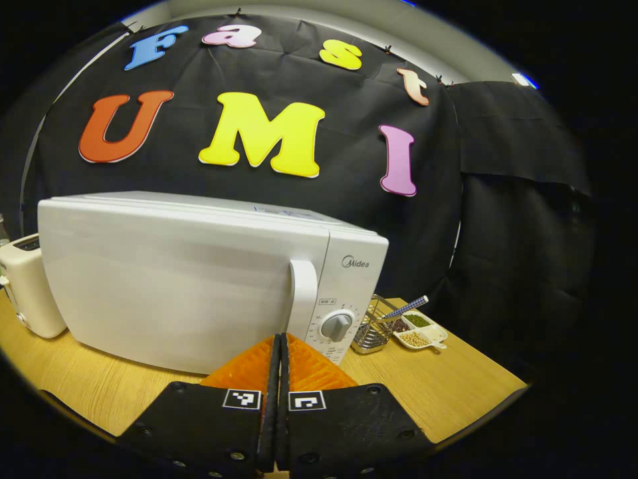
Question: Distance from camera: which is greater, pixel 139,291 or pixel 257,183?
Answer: pixel 257,183

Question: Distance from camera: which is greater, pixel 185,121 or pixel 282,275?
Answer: pixel 185,121

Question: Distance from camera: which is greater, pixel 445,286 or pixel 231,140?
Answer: pixel 445,286

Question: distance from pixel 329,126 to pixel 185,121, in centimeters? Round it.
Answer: 45 cm

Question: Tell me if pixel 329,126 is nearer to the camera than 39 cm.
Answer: no

